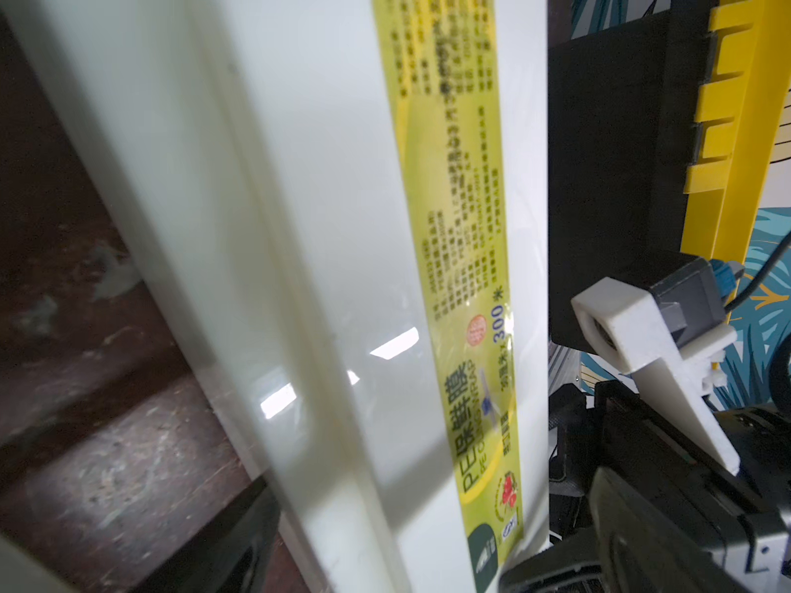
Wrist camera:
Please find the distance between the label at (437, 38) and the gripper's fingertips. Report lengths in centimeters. 10.0
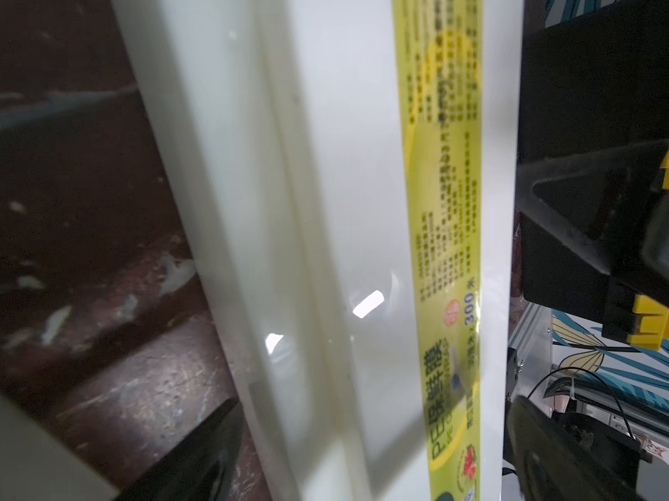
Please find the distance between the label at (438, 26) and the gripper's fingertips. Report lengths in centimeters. 10.3
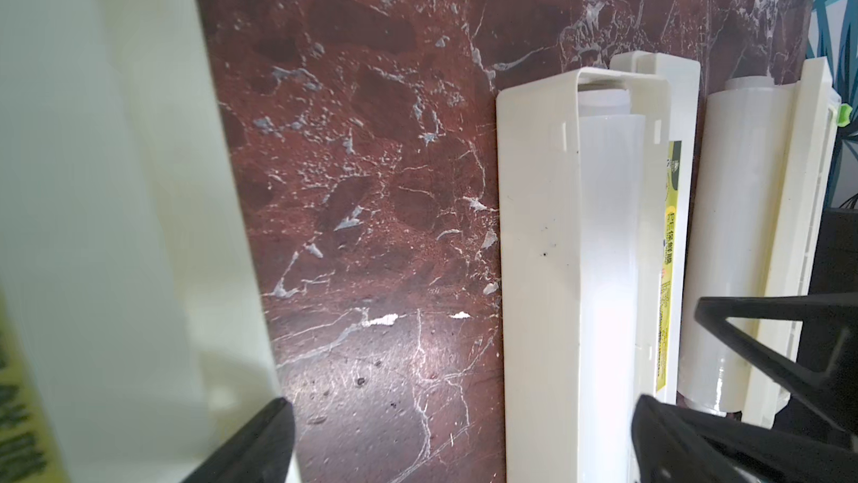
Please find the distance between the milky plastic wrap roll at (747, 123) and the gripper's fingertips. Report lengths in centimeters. 39.1
